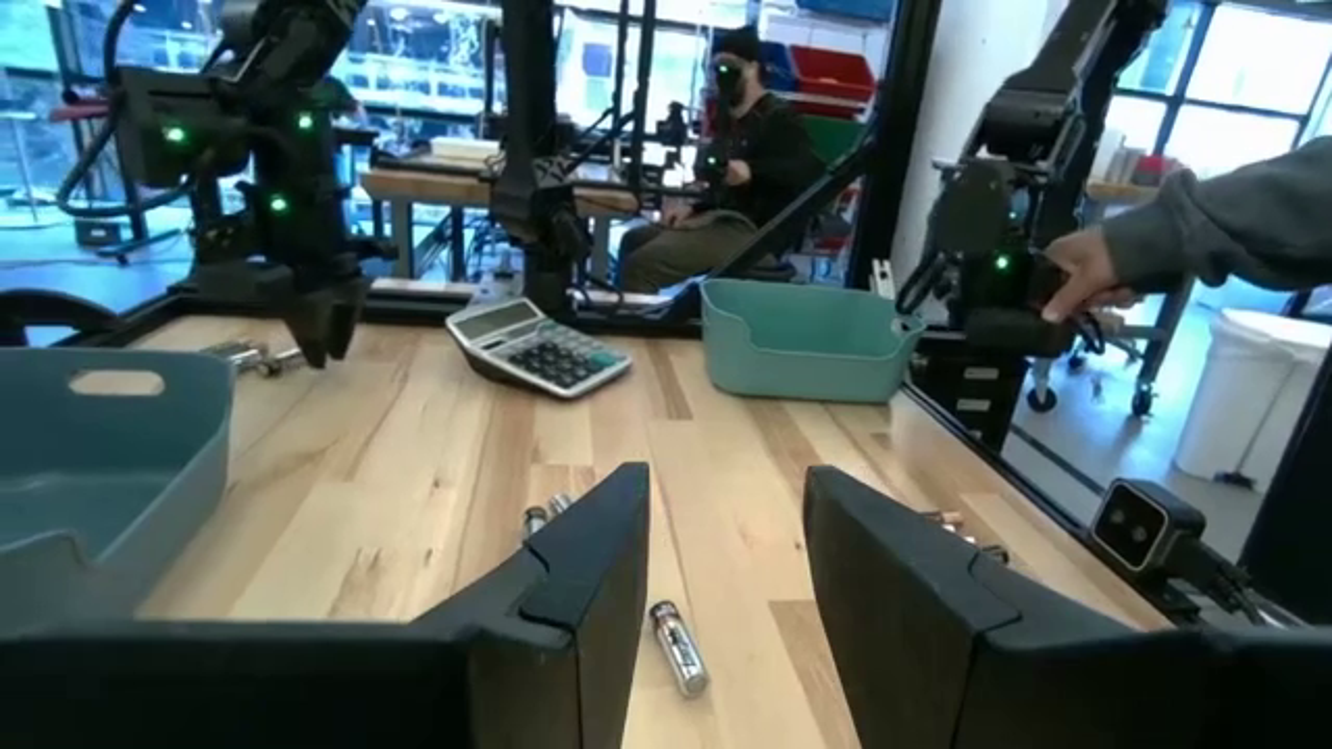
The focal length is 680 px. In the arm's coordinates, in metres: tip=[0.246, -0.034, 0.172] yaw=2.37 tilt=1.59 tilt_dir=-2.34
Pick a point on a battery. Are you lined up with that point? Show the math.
Battery: pixel (677, 646)
Going straight down, the gripper lands: below the image
Gap right in the image ≈ 0.003 m
Gap up in the image ≈ 0.156 m
Image right, in the arm's axes = (cos(yaw), sin(yaw)) = (cos(2.37), sin(2.37)) = (-0.717, 0.697)
Image up, in the arm's axes = (-sin(yaw), cos(yaw)) = (-0.697, -0.717)
Move = gap right · image right + gap up · image up = 0.003 · (-0.717, 0.697) + 0.156 · (-0.697, -0.717) = (-0.111, -0.110) m
New position = tip + move = (0.246, -0.034) + (-0.111, -0.110) = (0.135, -0.144) m
Distance to move = √((-0.111)² + (-0.110)²) = 0.156 m
Lined up (within 0.02 m)? 0.156 ≥ 0.02, so no
